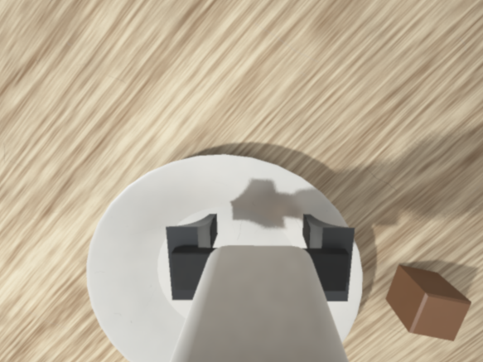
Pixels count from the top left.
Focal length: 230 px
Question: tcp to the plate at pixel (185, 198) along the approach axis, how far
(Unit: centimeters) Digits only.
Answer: 1.1

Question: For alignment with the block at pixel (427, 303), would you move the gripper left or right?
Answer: right

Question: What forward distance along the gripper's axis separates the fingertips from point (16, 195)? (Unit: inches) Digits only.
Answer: 0.8

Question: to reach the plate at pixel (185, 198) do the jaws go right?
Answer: no

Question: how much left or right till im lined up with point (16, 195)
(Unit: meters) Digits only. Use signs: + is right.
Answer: -0.196

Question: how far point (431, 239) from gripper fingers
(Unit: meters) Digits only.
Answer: 0.145

